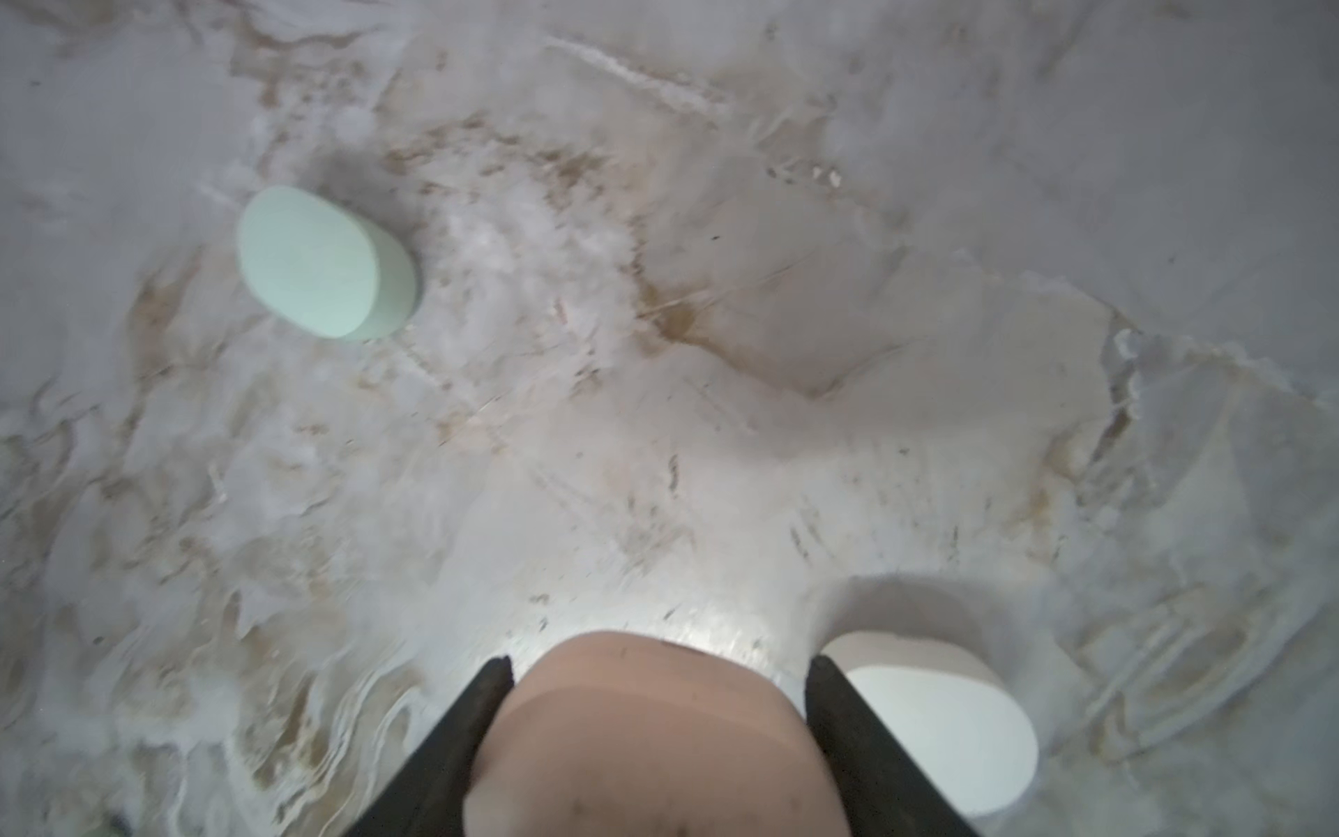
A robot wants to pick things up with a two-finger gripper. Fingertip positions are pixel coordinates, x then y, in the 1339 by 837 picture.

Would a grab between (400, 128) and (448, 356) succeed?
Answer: No

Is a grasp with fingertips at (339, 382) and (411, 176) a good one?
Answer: Yes

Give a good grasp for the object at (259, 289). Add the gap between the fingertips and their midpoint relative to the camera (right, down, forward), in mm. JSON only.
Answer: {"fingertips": [[329, 354], [372, 184]], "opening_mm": 63, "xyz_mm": [-117, -50, 177]}

